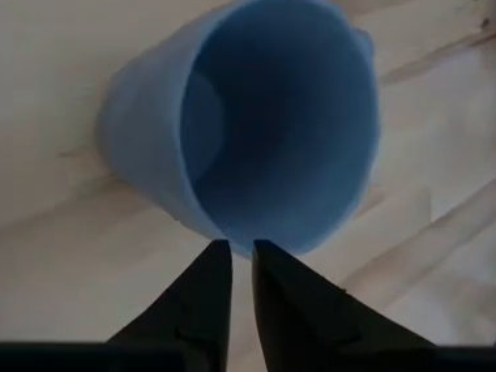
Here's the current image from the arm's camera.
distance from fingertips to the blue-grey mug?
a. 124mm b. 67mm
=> a. 124mm
